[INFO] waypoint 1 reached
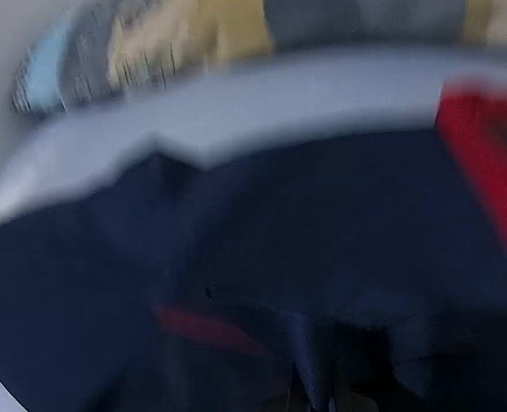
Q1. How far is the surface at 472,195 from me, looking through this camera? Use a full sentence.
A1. From the viewpoint of this photo, the surface at 472,195 is 176 mm away.

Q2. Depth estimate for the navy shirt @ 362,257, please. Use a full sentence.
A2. In camera coordinates, the navy shirt @ 362,257 has a depth of 166 mm.

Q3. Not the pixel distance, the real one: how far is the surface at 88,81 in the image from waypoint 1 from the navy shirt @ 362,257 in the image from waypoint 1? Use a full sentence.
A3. A straight line from the surface at 88,81 in the image from waypoint 1 to the navy shirt @ 362,257 in the image from waypoint 1 would be 522 mm long.

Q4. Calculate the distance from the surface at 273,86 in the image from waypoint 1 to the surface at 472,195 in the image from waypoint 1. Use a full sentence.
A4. The distance separating the surface at 273,86 in the image from waypoint 1 and the surface at 472,195 in the image from waypoint 1 is roughly 258 mm.

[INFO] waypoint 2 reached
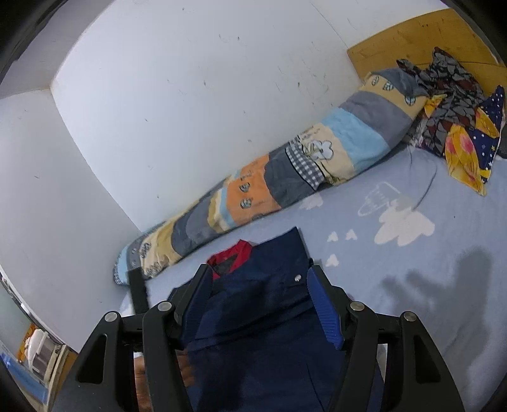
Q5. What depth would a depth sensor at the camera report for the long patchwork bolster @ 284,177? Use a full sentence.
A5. The long patchwork bolster @ 284,177 lies at roughly 578 mm from the camera.

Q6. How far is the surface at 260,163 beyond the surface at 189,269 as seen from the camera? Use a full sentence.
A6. The offset in depth of the surface at 260,163 relative to the surface at 189,269 is 139 mm.

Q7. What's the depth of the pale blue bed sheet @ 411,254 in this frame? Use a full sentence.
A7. In camera coordinates, the pale blue bed sheet @ 411,254 has a depth of 241 mm.

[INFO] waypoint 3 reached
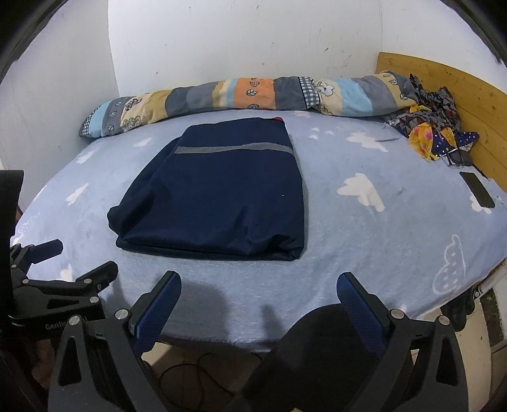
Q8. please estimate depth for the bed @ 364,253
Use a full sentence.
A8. Along the camera's viewing axis, the bed @ 364,253 is 220 mm out.

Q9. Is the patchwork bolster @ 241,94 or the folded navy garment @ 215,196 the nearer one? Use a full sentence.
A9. Of the folded navy garment @ 215,196 and the patchwork bolster @ 241,94, the one nearer the lens is the folded navy garment.

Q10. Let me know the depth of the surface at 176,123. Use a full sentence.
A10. In camera coordinates, the surface at 176,123 has a depth of 661 mm.

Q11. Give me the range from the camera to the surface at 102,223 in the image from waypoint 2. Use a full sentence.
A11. The surface at 102,223 in the image from waypoint 2 appears at a camera distance of 1023 mm.

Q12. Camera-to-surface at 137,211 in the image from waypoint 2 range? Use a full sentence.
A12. The distance between the camera and the surface at 137,211 in the image from waypoint 2 comes out to 1240 mm.

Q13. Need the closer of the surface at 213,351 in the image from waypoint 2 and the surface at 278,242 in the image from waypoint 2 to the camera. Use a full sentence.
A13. Of the two, the surface at 213,351 in the image from waypoint 2 and the surface at 278,242 in the image from waypoint 2, the one nearest the camera is the surface at 213,351 in the image from waypoint 2.

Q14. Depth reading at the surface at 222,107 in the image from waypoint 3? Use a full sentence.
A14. The camera sees the surface at 222,107 in the image from waypoint 3 at a depth of 689 mm.

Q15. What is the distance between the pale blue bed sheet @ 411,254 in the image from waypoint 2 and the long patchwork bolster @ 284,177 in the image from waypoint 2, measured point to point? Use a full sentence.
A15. The distance separating the pale blue bed sheet @ 411,254 in the image from waypoint 2 and the long patchwork bolster @ 284,177 in the image from waypoint 2 is roughly 417 mm.

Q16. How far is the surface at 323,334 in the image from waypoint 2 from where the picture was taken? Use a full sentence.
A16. The image puts the surface at 323,334 in the image from waypoint 2 at a depth of 228 mm.

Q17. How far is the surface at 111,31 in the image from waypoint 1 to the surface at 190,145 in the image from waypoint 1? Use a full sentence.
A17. As the crow flies, the surface at 111,31 in the image from waypoint 1 to the surface at 190,145 in the image from waypoint 1 is 305 mm.

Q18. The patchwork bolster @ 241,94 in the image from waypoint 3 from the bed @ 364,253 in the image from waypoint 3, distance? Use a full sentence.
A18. The bed @ 364,253 in the image from waypoint 3 lies at a distance from the patchwork bolster @ 241,94 in the image from waypoint 3 of about 697 mm.

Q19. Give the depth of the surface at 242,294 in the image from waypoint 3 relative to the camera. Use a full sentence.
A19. The distance between the camera and the surface at 242,294 in the image from waypoint 3 comes out to 202 mm.

